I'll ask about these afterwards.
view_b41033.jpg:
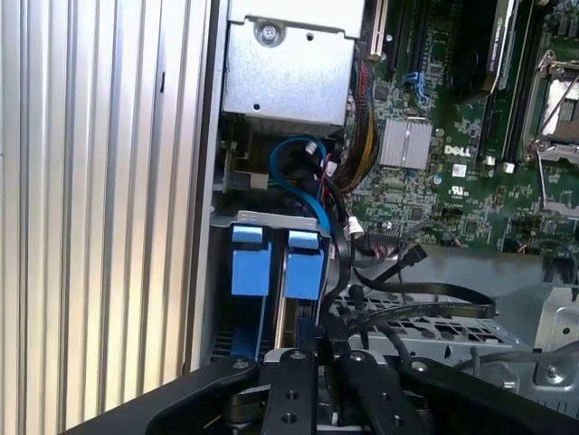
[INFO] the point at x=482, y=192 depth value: 34.3 cm
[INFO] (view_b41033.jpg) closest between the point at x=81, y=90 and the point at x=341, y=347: the point at x=341, y=347
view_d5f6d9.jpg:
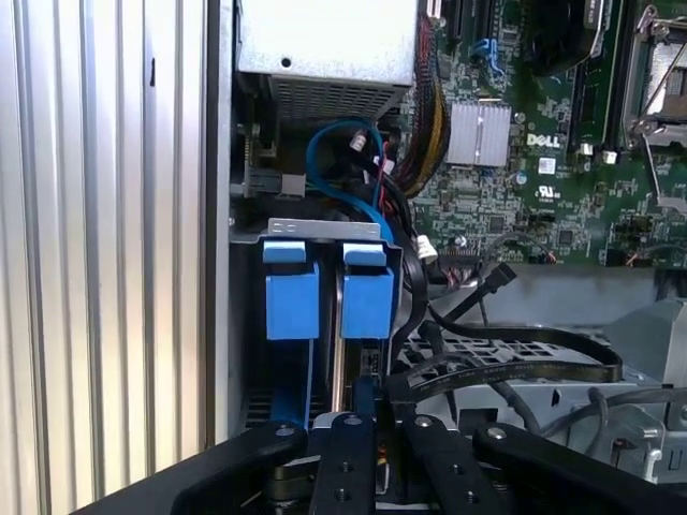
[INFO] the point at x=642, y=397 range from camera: 22.0 cm
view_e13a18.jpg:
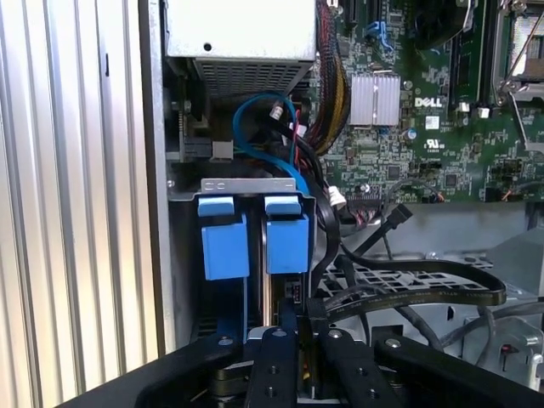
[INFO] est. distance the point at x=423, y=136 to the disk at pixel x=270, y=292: 22.0 cm
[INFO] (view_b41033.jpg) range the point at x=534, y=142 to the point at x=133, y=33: 38.5 cm
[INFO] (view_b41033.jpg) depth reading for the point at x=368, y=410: 8.5 cm
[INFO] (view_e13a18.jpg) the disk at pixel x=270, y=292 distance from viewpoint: 17.1 cm
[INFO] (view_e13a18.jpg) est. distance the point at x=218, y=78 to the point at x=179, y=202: 6.6 cm
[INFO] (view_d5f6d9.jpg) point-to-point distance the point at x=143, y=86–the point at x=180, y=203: 8.4 cm
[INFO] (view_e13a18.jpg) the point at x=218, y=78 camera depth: 16.8 cm
